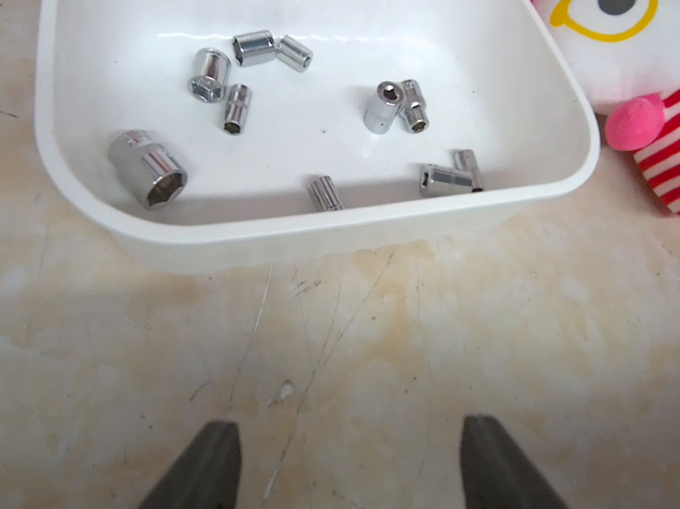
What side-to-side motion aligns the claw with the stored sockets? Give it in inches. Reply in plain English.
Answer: The left/right gap between the gripper fingers and the stored sockets measures 3.5 in to the left.
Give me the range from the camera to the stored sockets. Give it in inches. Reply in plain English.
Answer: From where the picture was taken, the stored sockets are about 7.8 in away.
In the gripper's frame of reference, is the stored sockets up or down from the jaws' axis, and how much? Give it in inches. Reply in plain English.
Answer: The gripper-frame vertical offset from the gripper line to the stored sockets comes out to 0.3 in up.
